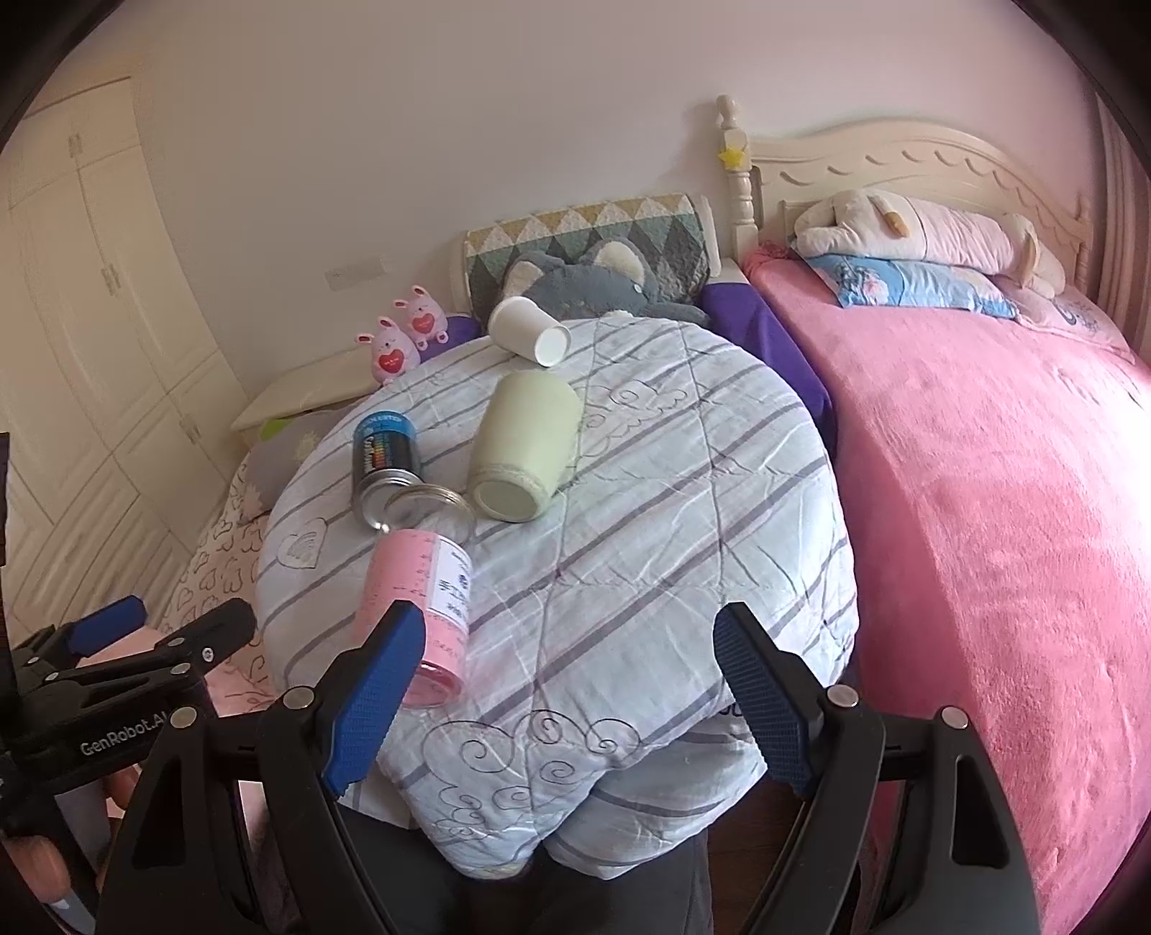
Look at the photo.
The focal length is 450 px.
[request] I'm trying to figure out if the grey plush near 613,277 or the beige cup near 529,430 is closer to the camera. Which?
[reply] the beige cup
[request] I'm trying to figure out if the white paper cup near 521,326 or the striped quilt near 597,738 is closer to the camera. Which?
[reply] the striped quilt
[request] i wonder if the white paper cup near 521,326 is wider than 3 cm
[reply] yes
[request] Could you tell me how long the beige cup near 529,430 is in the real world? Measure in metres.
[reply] 0.121 m
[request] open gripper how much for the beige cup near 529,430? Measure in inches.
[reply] 2.7 in
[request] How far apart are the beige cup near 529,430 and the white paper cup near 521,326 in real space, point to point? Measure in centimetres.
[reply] 23.4 cm
